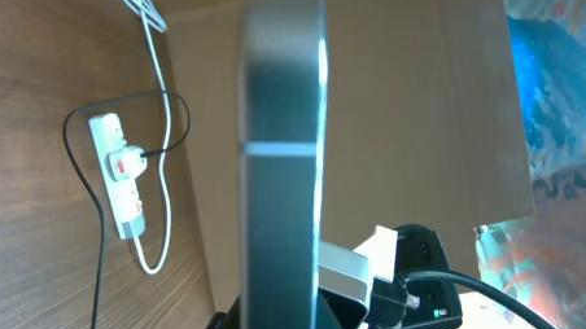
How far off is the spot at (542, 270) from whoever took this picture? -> 231.6 centimeters
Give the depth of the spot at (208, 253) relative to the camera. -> 105.9 centimeters
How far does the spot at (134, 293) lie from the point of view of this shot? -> 69.2 centimeters
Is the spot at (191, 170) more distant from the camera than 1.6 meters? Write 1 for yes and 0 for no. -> 0
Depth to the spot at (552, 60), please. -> 222.3 centimeters
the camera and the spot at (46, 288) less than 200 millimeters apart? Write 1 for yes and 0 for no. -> 0
